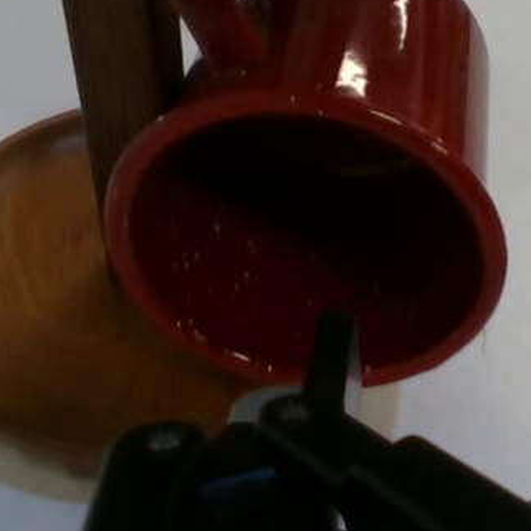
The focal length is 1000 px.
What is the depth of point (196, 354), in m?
0.31
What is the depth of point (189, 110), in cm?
23.0
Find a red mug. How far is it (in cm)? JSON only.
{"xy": [306, 186], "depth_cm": 33.3}
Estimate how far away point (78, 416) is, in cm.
29.0
